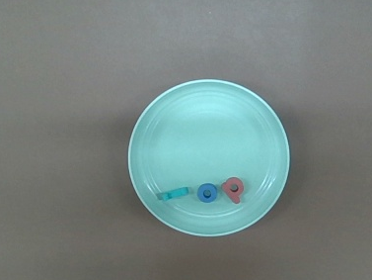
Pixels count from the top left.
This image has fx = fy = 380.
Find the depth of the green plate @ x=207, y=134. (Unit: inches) 19.0 in.
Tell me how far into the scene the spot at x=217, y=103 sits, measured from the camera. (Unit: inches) 18.7 in.
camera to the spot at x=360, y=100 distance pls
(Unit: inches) 18.4 in.
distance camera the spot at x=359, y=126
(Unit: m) 0.472 m.
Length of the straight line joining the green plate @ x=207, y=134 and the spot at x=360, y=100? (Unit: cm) 19.4 cm.
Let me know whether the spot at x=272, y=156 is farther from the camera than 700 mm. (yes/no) No.
